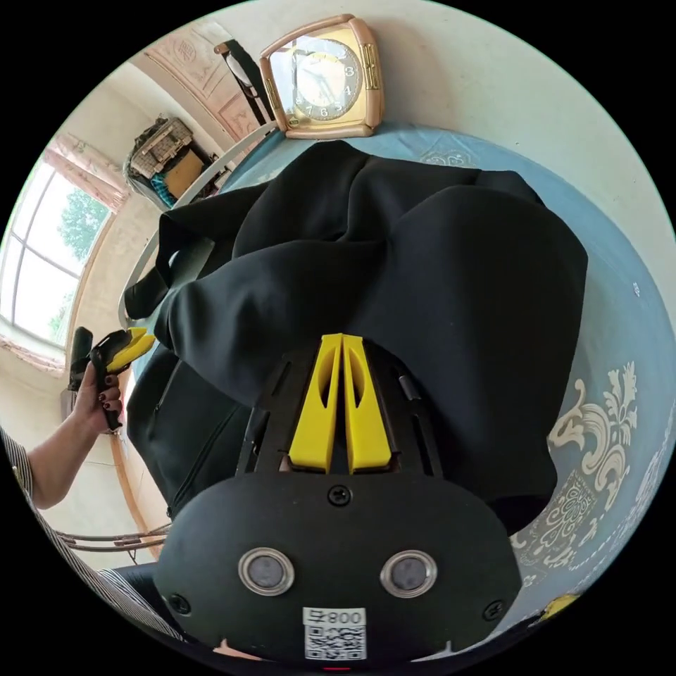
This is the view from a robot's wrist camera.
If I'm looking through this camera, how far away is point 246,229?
26.9 centimetres
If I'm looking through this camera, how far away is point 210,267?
34.7 centimetres
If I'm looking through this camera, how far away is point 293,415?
7.2 centimetres
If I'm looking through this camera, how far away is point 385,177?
17.7 centimetres
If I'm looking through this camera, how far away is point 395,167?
17.5 centimetres
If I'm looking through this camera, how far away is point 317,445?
6.2 centimetres
